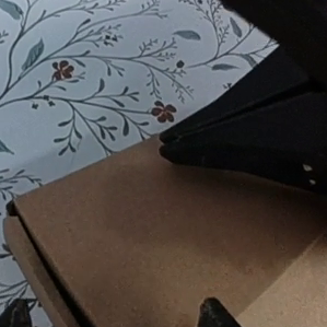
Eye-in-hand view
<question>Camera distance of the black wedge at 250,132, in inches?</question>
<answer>4.8 in</answer>
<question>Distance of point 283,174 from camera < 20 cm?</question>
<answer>Yes</answer>
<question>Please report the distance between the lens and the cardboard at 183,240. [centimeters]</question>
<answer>12.9 cm</answer>
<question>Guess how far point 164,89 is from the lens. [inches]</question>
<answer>10.3 in</answer>
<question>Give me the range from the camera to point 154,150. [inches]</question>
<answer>6.5 in</answer>
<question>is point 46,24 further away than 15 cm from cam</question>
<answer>Yes</answer>
